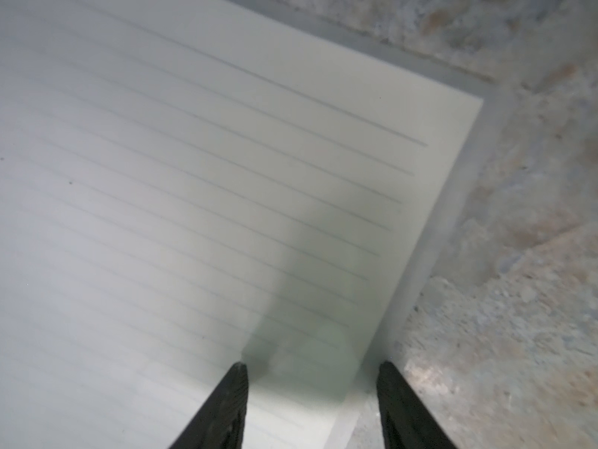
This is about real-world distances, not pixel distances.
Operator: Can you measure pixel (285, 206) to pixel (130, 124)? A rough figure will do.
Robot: roughly 6 centimetres
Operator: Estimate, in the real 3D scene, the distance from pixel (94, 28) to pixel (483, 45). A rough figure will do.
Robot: roughly 12 centimetres
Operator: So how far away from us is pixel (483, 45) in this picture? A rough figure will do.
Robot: 7 centimetres.
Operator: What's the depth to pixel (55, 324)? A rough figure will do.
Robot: It's roughly 11 centimetres from the lens.
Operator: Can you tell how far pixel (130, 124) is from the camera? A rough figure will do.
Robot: Depth: 9 centimetres.
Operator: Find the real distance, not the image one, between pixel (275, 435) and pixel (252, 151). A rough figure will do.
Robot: Approximately 11 centimetres.
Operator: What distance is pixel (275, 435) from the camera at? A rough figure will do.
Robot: The camera is 11 centimetres from pixel (275, 435).
